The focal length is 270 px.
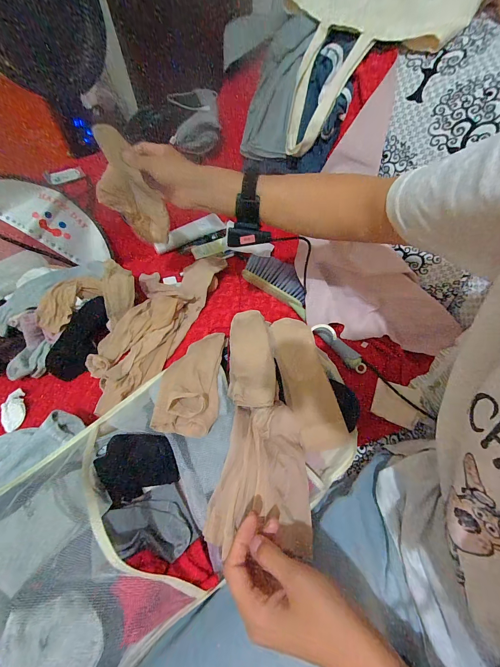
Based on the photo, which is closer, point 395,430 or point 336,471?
point 336,471

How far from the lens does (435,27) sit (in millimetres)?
449

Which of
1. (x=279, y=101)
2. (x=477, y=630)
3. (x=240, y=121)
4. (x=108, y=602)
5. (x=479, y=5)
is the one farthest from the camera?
(x=240, y=121)

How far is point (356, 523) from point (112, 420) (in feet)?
1.33

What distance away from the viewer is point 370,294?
573mm

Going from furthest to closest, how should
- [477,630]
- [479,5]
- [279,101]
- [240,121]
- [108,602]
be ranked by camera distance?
[240,121] → [279,101] → [479,5] → [108,602] → [477,630]

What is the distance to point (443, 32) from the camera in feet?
1.47

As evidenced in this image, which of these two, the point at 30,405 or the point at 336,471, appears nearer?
the point at 336,471

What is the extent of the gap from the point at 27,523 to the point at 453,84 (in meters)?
0.89

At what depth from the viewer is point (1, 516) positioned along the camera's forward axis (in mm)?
361

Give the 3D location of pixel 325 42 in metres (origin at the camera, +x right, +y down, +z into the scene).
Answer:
(0.144, -0.559, 0.526)

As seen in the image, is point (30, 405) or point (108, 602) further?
point (30, 405)

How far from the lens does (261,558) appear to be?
0.27 m

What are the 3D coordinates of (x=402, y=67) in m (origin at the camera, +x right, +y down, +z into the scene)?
(0.263, -0.458, 0.473)

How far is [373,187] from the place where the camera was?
373 mm

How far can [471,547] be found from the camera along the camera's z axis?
235 mm

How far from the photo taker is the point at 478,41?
43.0cm

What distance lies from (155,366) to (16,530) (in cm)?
29.7

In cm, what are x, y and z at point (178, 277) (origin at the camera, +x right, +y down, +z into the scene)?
(-19.2, -15.0, 73.9)

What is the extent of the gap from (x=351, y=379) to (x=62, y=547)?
510mm

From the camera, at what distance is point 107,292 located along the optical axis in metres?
0.61

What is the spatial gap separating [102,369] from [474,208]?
1.990 ft

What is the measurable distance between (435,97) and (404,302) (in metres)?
0.34
